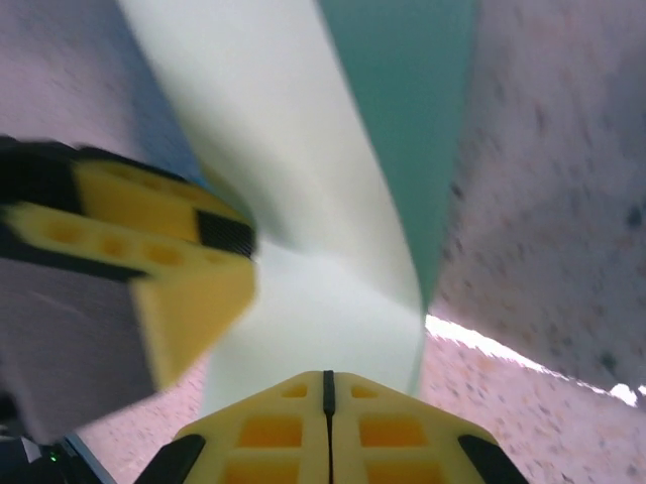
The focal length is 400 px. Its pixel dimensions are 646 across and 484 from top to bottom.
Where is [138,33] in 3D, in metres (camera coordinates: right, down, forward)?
(-0.076, -0.087, 0.159)

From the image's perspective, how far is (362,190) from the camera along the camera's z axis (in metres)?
0.111

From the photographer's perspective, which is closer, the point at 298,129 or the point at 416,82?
the point at 416,82

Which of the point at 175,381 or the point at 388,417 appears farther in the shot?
the point at 175,381

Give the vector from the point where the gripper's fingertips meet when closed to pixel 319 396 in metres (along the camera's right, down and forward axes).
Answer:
(-0.002, -0.006, -0.018)

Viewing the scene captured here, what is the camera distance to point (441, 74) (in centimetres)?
8.9

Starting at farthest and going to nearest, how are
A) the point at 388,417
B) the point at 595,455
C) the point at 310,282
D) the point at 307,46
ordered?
the point at 310,282, the point at 307,46, the point at 595,455, the point at 388,417

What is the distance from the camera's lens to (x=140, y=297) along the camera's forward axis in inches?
3.52

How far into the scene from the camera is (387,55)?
96mm

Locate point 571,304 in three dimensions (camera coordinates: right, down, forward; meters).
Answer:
(0.053, 0.013, 0.085)

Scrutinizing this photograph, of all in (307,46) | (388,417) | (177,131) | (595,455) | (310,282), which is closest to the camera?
(388,417)

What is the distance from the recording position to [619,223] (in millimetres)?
76

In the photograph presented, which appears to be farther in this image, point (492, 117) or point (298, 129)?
point (298, 129)

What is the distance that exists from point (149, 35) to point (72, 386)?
132 mm

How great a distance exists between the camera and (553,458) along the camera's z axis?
9.6 centimetres

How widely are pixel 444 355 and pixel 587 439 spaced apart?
36 millimetres

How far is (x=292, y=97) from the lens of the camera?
11.8 cm

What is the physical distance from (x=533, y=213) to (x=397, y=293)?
0.042 meters

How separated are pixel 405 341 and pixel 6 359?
9.9 centimetres

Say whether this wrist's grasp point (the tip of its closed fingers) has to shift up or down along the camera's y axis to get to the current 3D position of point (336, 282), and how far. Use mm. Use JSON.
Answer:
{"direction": "up", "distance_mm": 23}

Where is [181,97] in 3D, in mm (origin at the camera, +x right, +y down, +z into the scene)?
(-56, -58, 152)

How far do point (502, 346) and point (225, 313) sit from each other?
74mm

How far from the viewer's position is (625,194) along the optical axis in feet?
0.243

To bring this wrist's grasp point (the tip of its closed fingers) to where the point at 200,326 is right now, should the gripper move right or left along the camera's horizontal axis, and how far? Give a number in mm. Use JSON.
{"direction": "left", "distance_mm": 35}

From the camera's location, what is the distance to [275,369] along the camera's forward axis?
0.160m

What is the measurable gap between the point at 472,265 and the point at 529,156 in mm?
28

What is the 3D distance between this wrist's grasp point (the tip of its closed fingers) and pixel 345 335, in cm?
3.8
